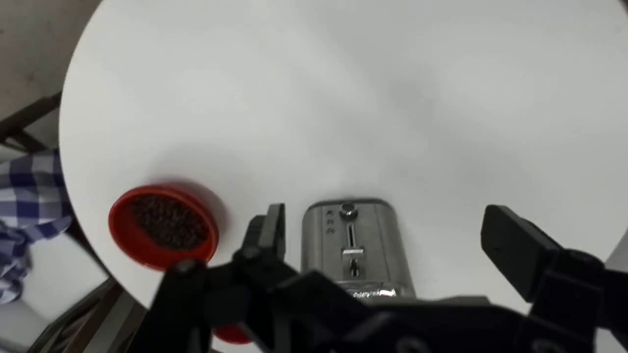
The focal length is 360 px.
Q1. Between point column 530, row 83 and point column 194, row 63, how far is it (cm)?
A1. 44.0 cm

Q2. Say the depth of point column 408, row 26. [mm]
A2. 440 mm

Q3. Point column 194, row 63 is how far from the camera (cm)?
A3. 47.5 cm

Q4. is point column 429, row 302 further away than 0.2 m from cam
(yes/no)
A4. No

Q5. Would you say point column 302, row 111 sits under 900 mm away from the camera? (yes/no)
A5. Yes

